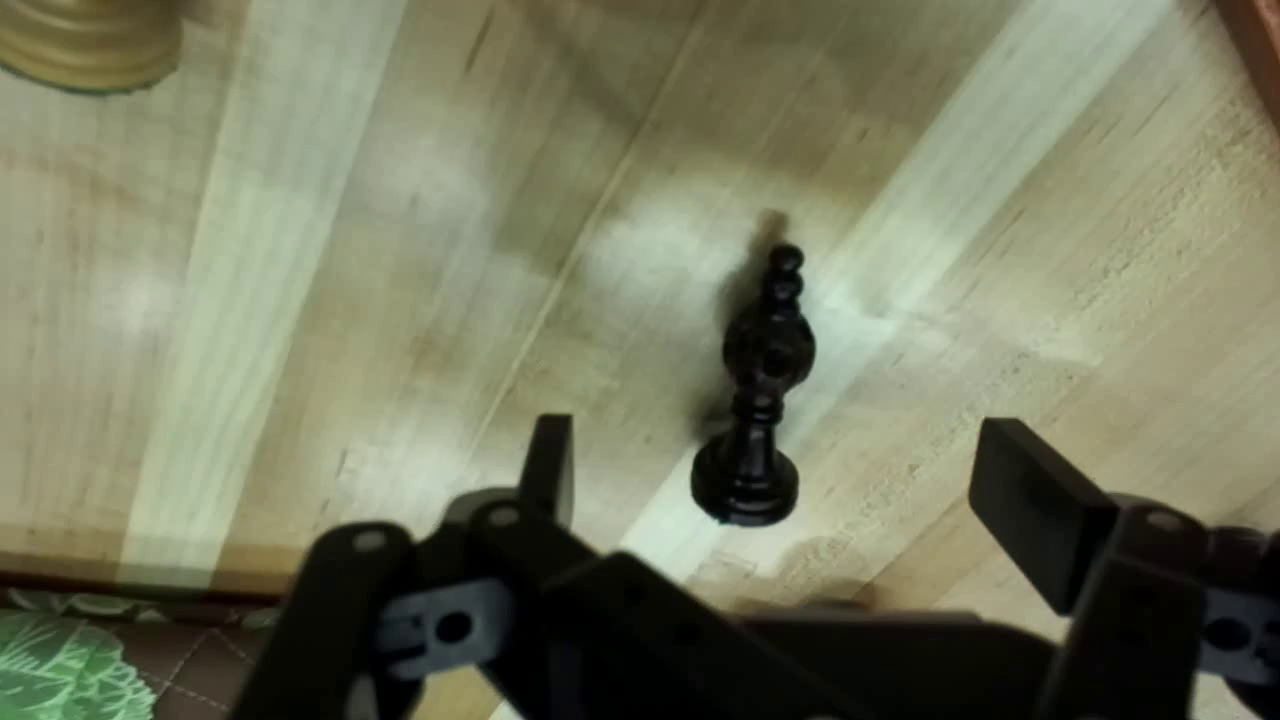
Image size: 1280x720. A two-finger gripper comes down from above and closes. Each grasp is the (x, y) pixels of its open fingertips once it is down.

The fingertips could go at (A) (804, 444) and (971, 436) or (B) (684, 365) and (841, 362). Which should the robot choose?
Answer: B

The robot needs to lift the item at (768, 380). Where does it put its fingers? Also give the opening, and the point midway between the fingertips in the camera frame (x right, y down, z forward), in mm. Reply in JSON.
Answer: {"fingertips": [[673, 374], [849, 374]], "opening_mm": 43, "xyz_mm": [30, 3, 180]}

